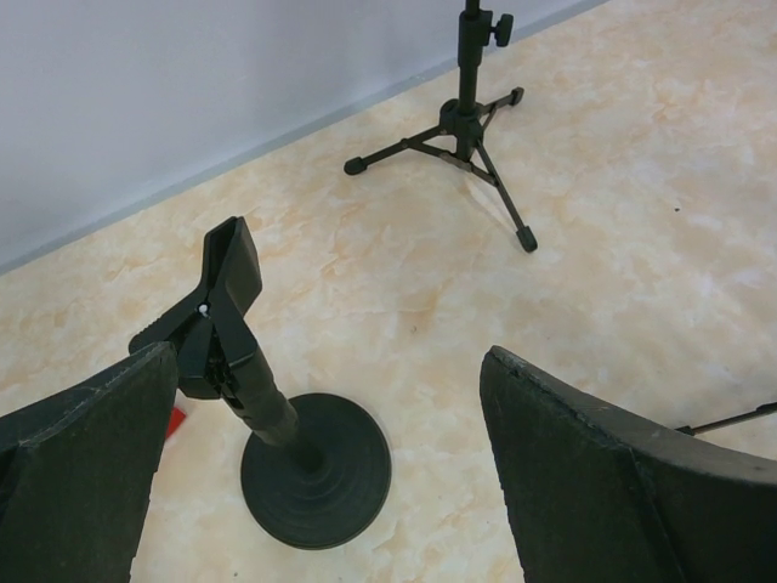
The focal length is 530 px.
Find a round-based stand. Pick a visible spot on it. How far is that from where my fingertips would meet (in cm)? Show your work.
Where the fingertips would meet: pixel (322, 360), depth ~ 14.9 cm
Round-based stand: pixel (316, 507), depth ~ 35.8 cm
Ahead = object depth - fingertip depth = 35.8 - 14.9 = 20.9 cm
Right of the fingertips ~ -0.4 cm
Down from the fingertips ~ 12.8 cm
Total distance = sqrt(ahead**2 + right**2 + down**2) = sqrt(20.9**2 + (-0.4)**2 + 12.8**2) = 24.5 cm
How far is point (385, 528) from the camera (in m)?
0.357
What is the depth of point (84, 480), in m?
0.094
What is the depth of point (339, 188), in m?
0.526
